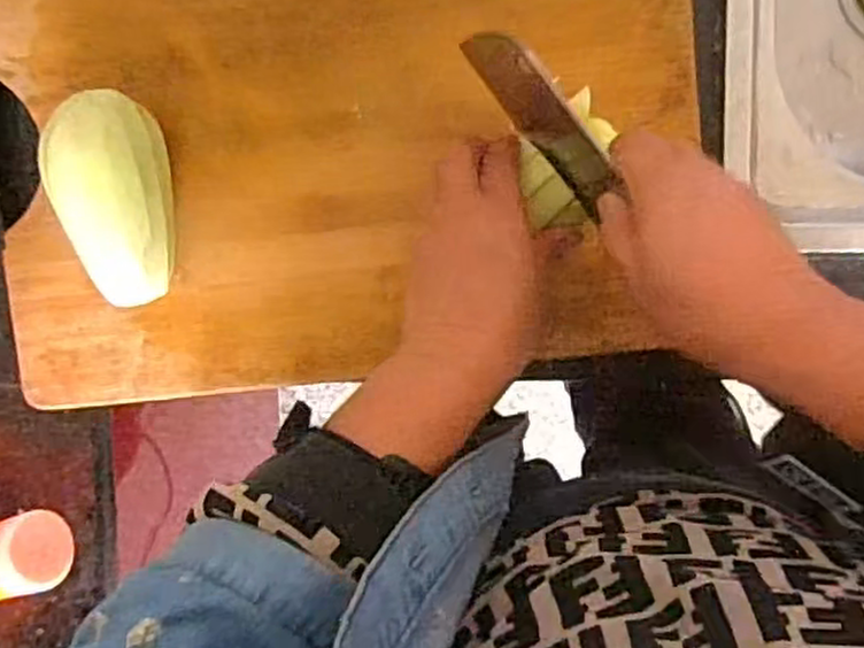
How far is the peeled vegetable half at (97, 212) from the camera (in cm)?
43.4
